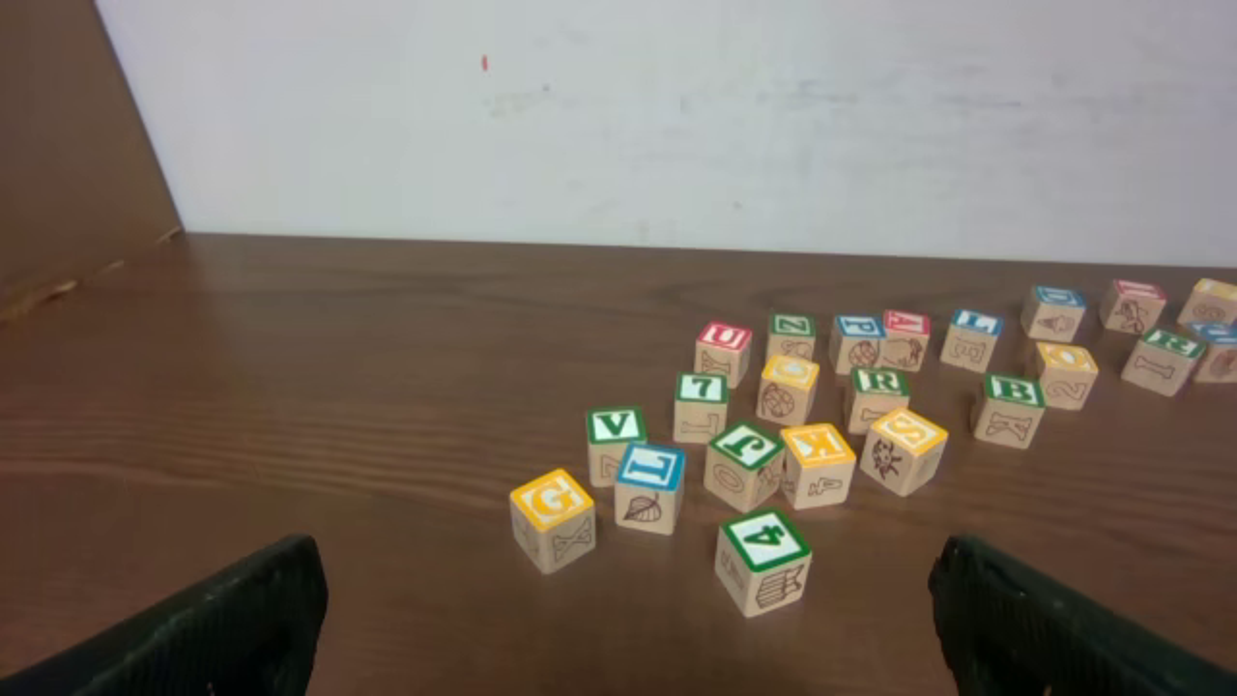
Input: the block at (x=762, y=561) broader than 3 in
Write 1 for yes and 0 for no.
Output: 0
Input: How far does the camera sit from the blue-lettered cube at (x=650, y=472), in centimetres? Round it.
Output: 30 cm
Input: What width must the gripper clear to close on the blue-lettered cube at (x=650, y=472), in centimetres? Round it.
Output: 3 cm
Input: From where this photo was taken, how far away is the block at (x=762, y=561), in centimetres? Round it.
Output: 26 cm
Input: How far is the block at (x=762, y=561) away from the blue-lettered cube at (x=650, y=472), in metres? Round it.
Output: 0.07 m
